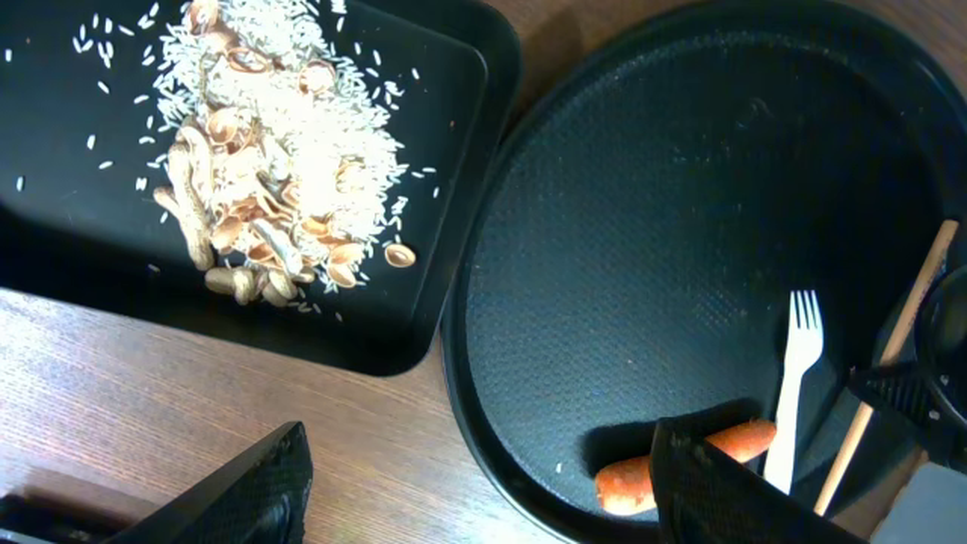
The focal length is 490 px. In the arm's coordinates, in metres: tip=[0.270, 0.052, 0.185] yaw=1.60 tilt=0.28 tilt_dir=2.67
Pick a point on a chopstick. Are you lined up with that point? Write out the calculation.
Chopstick: pixel (848, 443)
Where the gripper would land: (437, 264)
Gap right in the picture: about 0.290 m
Gap up in the picture: about -0.136 m
Picture right, in the arm's axes = (cos(yaw), sin(yaw)) = (cos(1.60), sin(1.60)) = (-0.029, 1.000)
Picture up, in the arm's axes = (-sin(yaw), cos(yaw)) = (-1.000, -0.029)
Move = gap right * picture right + gap up * picture up = 0.290 * (-0.029, 1.000) + (-0.136) * (-1.000, -0.029) = (0.128, 0.294) m
Goal = tip + move = (0.270, 0.052) + (0.128, 0.294) = (0.398, 0.346) m
Distance to move = sqrt(0.128^2 + 0.294^2) = 0.321 m
Lined up (within 0.02 m)? 0.321 >= 0.02, so no
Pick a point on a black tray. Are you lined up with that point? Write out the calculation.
Black tray: pixel (733, 171)
Where the gripper would land: (437, 264)
Gap right in the picture: about 0.179 m
Gap up in the picture: about 0.053 m
Picture right, in the arm's axes = (cos(yaw), sin(yaw)) = (cos(1.60), sin(1.60)) = (-0.029, 1.000)
Picture up, in the arm's axes = (-sin(yaw), cos(yaw)) = (-1.000, -0.029)
Move = gap right * picture right + gap up * picture up = 0.179 * (-0.029, 1.000) + 0.053 * (-1.000, -0.029) = (-0.058, 0.177) m
Goal = tip + move = (0.270, 0.052) + (-0.058, 0.177) = (0.212, 0.229) m
Distance to move = sqrt((-0.058)^2 + 0.177^2) = 0.186 m
Lined up (within 0.02 m)? 0.186 >= 0.02, so no
